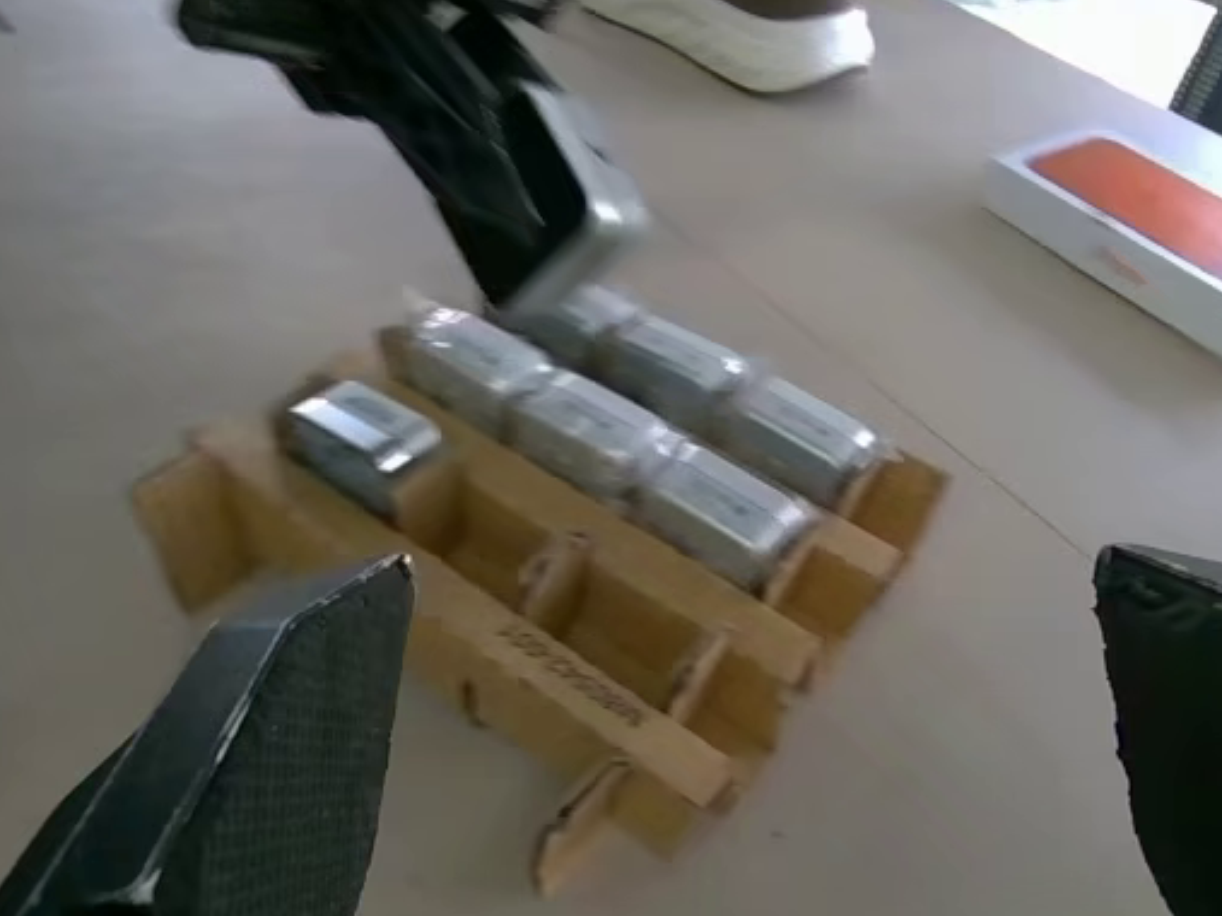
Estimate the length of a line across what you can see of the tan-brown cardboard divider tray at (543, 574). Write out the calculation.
Physical size ≈ 17.2 cm
Edges: (303, 385), (769, 752)
Apparent size = √((769 - 303)² + (752 - 385)²) = 593 px
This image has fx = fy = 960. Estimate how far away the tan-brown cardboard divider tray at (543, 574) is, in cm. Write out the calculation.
Depth = focal length × physical size / apparent size = 960 × 17.2 / 593 = 27.8 cm
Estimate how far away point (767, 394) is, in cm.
30.5
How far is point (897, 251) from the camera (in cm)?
45.6
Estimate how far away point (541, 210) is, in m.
0.24
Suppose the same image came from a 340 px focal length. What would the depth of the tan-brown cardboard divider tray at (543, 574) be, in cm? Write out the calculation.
Depth = focal length × physical size / apparent size = 340 × 17.2 / 593 = 9.9 cm
